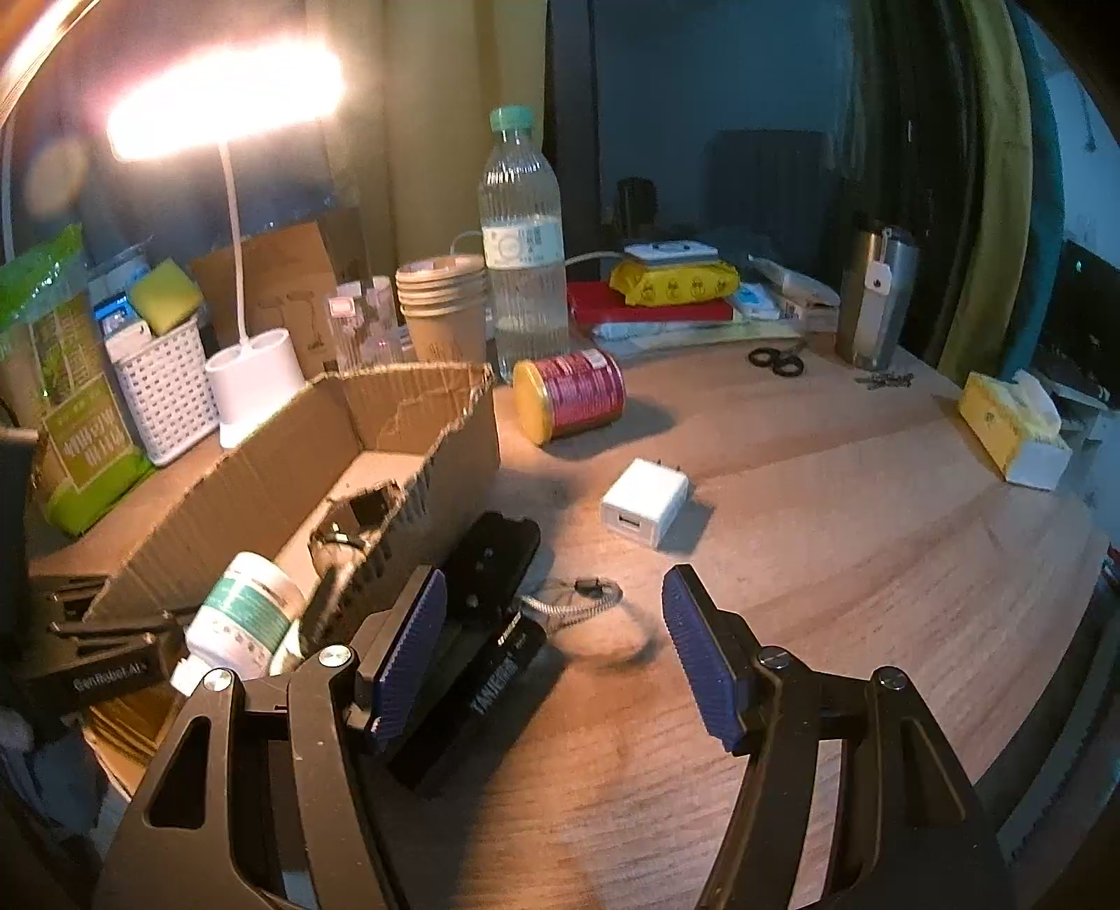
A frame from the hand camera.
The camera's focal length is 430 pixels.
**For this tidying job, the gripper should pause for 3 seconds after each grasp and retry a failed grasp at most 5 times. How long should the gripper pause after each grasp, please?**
3 seconds

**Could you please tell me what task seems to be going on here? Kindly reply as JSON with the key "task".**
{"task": "picking up items from the desk with a gripper, possibly to put them in the cardboard box"}

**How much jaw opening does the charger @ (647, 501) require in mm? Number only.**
38

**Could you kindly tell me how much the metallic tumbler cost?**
Sorry, the photo can't show that.

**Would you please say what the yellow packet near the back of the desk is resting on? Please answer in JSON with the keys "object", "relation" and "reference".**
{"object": "yellow packet", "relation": "on", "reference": "flat red item"}

